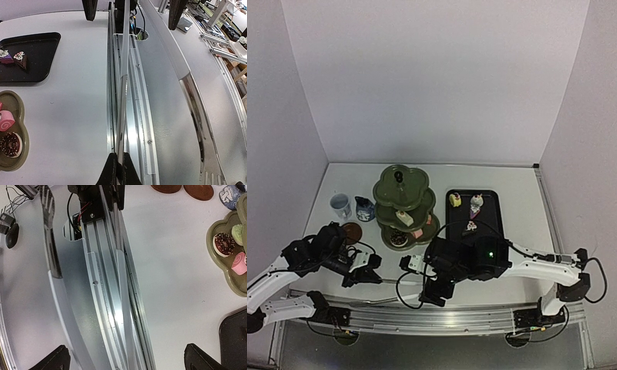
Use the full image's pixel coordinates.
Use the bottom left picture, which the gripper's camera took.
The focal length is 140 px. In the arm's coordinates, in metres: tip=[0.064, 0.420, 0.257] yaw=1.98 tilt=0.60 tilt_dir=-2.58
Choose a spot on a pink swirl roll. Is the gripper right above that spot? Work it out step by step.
Pink swirl roll: pixel (241, 262)
Going straight down, the gripper lands at: (138, 316)
Gap right in the picture ≈ 0.285 m
Gap up in the picture ≈ 0.126 m
Picture right, in the arm's axes = (cos(yaw), sin(yaw)) = (cos(1.98), sin(1.98)) = (-0.398, 0.917)
Picture up, in the arm's axes = (-sin(yaw), cos(yaw)) = (-0.917, -0.398)
Move = gap right × picture right + gap up × picture up = 0.285 × (-0.398, 0.917) + 0.126 × (-0.917, -0.398) = (-0.229, 0.211) m
Goal = tip + move = (0.064, 0.420) + (-0.229, 0.211) = (-0.165, 0.631) m
Distance to move = √((-0.229)² + 0.211²) = 0.311 m
Lined up (within 0.02 m)? 0.311 ≥ 0.02, so no
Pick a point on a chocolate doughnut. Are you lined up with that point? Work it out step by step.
Chocolate doughnut: pixel (224, 243)
Going straight down, the gripper lands at: (138, 316)
Gap right in the picture ≈ 0.242 m
Gap up in the picture ≈ 0.182 m
Picture right, in the arm's axes = (cos(yaw), sin(yaw)) = (cos(1.98), sin(1.98)) = (-0.398, 0.917)
Picture up, in the arm's axes = (-sin(yaw), cos(yaw)) = (-0.917, -0.398)
Move = gap right × picture right + gap up × picture up = 0.242 × (-0.398, 0.917) + 0.182 × (-0.917, -0.398) = (-0.263, 0.149) m
Goal = tip + move = (0.064, 0.420) + (-0.263, 0.149) = (-0.199, 0.569) m
Distance to move = √((-0.263)² + 0.149²) = 0.302 m
Lined up (within 0.02 m)? 0.302 ≥ 0.02, so no
